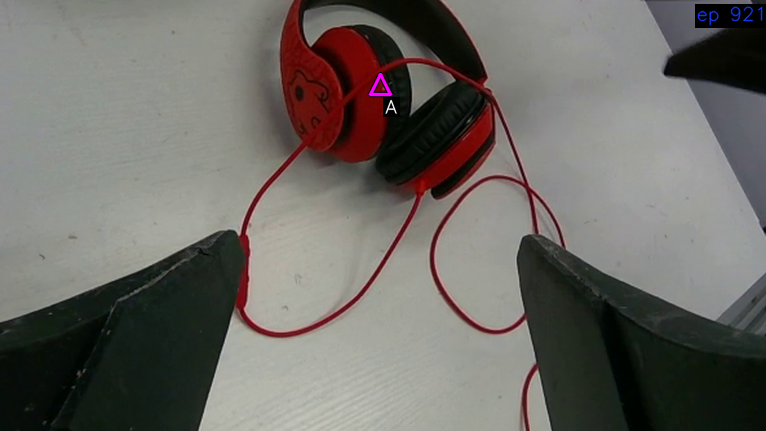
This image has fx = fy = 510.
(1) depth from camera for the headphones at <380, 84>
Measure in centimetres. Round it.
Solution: about 30 cm
